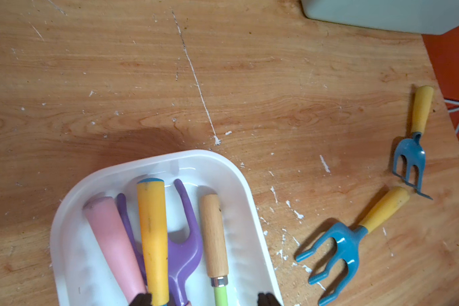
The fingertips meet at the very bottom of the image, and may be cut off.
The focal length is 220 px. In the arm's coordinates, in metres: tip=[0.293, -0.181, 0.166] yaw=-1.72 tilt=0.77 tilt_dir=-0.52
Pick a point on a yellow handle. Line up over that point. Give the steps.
Yellow handle: at (150, 187)
Going straight down, the gripper lands at: (160, 268)
Gap right in the image: about -0.014 m
Gap up in the image: about 0.064 m
Image right, in the arm's axes = (cos(yaw), sin(yaw)) = (cos(-1.72), sin(-1.72)) = (-0.149, -0.989)
Image up, in the arm's axes = (-sin(yaw), cos(yaw)) = (0.989, -0.149)
Move = gap right * image right + gap up * image up = -0.014 * (-0.149, -0.989) + 0.064 * (0.989, -0.149) = (0.065, 0.004) m
Goal = tip + move = (0.293, -0.181) + (0.065, 0.004) = (0.358, -0.177) m
Length of the move = sqrt(0.065^2 + 0.004^2) = 0.065 m
Lined up to begin with (within 0.02 m)? 0.065 >= 0.02, so no
